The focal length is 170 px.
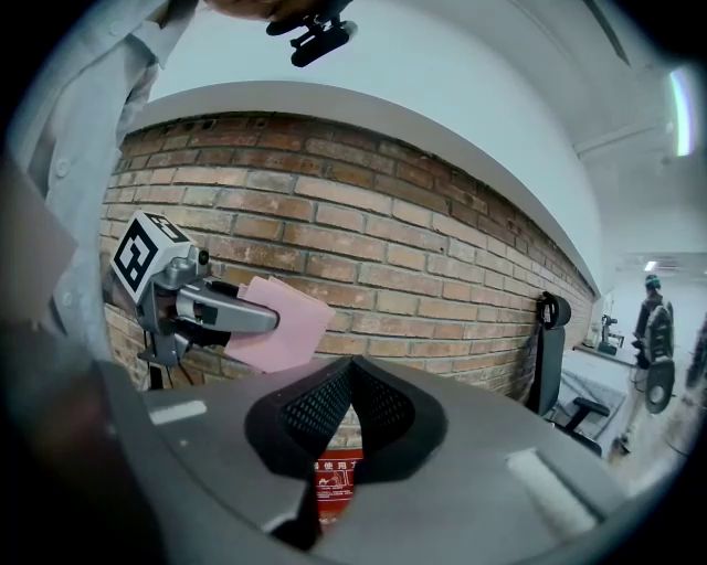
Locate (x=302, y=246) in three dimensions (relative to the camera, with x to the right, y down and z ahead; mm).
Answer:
(-119, -71, 365)

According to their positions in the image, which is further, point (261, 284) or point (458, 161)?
point (458, 161)

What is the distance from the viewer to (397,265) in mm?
410

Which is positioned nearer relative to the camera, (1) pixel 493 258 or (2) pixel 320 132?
(2) pixel 320 132

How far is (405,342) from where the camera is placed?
423mm

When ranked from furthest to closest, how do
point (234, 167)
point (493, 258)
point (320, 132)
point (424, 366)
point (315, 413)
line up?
point (493, 258)
point (424, 366)
point (320, 132)
point (234, 167)
point (315, 413)

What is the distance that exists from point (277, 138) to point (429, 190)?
1.424 ft

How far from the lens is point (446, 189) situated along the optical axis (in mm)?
432

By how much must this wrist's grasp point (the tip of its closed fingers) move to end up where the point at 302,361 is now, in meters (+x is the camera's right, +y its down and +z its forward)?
(-0.058, 0.051, 0.082)

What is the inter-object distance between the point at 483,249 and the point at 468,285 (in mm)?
136

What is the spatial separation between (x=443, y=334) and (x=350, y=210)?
435 mm

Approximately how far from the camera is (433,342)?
17.34 inches

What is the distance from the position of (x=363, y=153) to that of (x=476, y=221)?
1.341 feet

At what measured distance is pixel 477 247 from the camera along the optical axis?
0.46 meters

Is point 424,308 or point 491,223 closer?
point 424,308

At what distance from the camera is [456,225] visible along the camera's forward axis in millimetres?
443

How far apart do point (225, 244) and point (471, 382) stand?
88.9cm

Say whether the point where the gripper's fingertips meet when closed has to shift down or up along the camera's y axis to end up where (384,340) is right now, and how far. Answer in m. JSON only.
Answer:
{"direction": "down", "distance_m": 0.109}

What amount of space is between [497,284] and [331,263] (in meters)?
0.58

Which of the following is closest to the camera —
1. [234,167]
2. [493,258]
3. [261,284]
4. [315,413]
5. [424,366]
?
[315,413]

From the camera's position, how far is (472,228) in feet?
1.50

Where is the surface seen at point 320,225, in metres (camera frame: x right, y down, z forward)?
(-0.078, -0.121, 0.372)

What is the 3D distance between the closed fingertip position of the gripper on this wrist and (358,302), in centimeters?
28.7

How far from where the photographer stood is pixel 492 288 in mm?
487

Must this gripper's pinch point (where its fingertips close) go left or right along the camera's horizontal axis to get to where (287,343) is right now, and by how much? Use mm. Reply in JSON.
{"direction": "left", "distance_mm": 71}

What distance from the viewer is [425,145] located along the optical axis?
0.34m

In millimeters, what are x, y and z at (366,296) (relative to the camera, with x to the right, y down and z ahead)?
(28, 45, 396)
